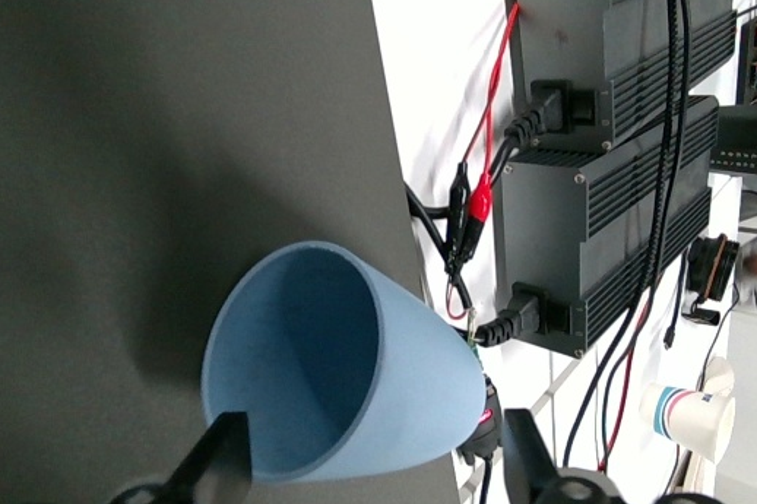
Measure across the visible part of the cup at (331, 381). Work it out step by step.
Real span: about 8.8 cm
Edges: (236, 286), (414, 464)
Span in pixels = sqrt((414 - 236)^2 + (464 - 286)^2) = 252 px
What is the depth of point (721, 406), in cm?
59.2
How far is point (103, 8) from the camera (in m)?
0.16
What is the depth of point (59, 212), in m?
0.16
